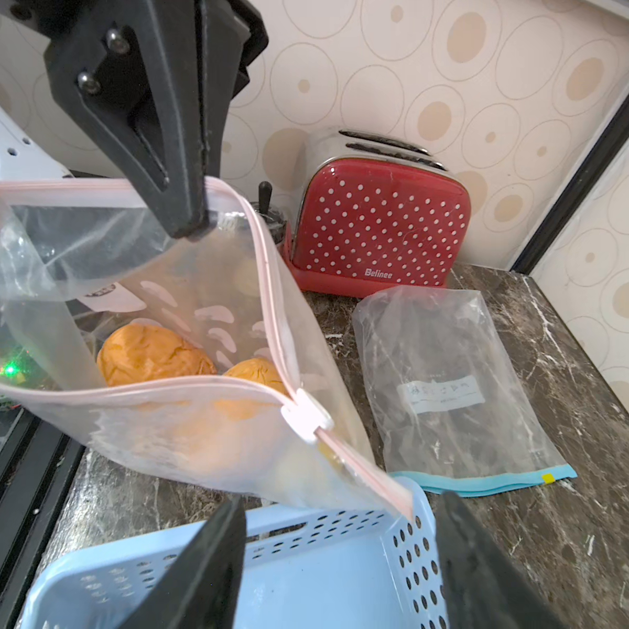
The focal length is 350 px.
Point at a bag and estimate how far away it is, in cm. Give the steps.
Location: (464, 437)
Endpoints: (434, 288), (487, 494)
Size in the image = sqrt((487 - 434)^2 + (494 - 288)^2) = 213 px
True size ≈ 26.4 cm
Depth = focal length * true size / size in the image = 350 * 26.4 / 213 = 43.4 cm
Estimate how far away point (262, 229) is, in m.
0.122
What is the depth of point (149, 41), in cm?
11.6
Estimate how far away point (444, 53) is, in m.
0.530
